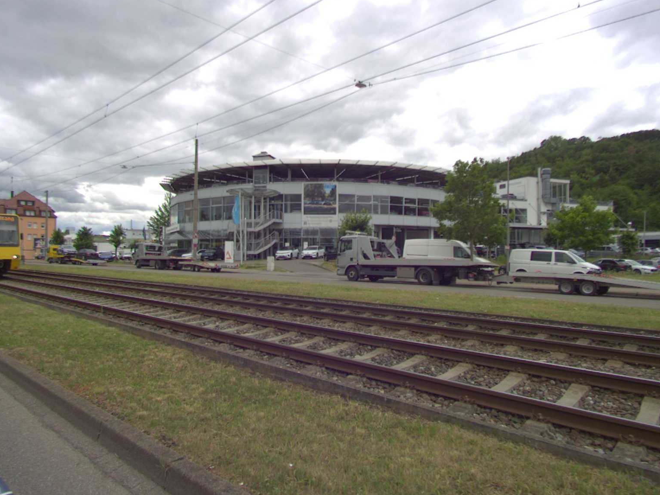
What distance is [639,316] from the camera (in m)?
8.90

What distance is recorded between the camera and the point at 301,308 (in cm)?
1210

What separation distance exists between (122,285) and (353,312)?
1376 cm

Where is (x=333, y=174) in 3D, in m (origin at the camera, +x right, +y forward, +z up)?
(0.53, 57.66, 9.50)

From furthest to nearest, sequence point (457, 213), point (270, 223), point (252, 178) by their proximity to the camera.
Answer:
point (252, 178)
point (270, 223)
point (457, 213)

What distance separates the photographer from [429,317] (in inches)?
379

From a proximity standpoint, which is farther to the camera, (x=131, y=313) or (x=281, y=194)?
(x=281, y=194)

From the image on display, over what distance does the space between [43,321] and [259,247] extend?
44.7 m

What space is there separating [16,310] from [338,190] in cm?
4668

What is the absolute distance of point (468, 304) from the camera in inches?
425

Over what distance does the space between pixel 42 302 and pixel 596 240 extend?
39.9 meters

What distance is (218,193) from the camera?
58.6 m

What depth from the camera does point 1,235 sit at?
2437cm

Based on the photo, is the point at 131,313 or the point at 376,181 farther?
the point at 376,181

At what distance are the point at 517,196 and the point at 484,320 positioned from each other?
72797mm

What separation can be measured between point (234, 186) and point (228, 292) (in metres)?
44.2

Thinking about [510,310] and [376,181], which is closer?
[510,310]

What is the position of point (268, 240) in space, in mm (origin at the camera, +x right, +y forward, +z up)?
(-7947, 55498, 958)

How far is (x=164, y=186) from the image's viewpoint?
236ft

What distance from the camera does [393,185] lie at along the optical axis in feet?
192

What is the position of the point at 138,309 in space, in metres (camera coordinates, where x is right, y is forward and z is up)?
(-5.16, 11.41, -1.63)

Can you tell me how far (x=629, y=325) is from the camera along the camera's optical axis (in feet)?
26.7

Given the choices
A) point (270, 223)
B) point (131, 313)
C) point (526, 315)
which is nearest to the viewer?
point (526, 315)
